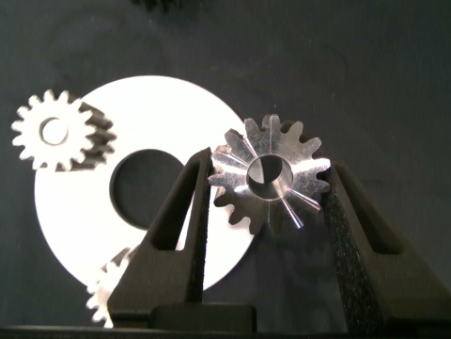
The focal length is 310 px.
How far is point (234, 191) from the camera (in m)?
0.104
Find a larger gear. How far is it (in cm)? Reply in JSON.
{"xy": [256, 154], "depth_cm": 10.3}
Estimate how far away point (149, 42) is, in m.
0.190
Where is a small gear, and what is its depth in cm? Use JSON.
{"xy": [62, 126], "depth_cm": 15.4}
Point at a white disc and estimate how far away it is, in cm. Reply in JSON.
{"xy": [170, 118], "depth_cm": 18.5}
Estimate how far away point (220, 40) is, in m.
0.193
